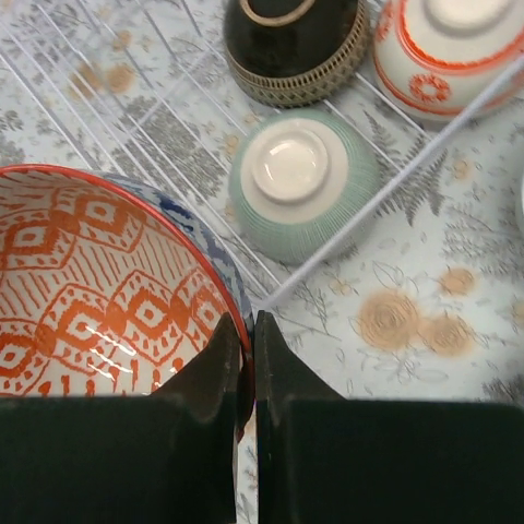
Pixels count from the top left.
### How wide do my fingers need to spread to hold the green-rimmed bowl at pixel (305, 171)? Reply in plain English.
From the image, the width of the green-rimmed bowl at pixel (305, 171) is estimated at 10 cm.

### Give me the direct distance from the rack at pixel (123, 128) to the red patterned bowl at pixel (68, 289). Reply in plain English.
Measured point to point, the rack at pixel (123, 128) and the red patterned bowl at pixel (68, 289) are 28 cm apart.

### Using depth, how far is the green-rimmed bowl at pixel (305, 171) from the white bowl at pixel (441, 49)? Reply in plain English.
A string stretched from the green-rimmed bowl at pixel (305, 171) to the white bowl at pixel (441, 49) would measure 11 cm.

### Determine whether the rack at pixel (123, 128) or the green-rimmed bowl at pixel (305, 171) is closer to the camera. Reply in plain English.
Between the rack at pixel (123, 128) and the green-rimmed bowl at pixel (305, 171), the one that comes first in depth is the green-rimmed bowl.

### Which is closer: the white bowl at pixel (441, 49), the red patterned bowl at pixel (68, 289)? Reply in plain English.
Comparing the white bowl at pixel (441, 49) with the red patterned bowl at pixel (68, 289), the nearer to the camera is the red patterned bowl.

